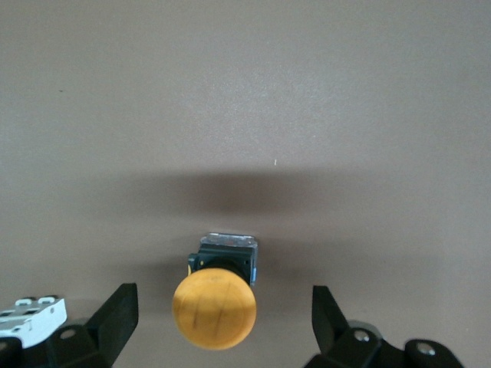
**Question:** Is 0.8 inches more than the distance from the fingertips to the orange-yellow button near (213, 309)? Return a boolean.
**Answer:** False

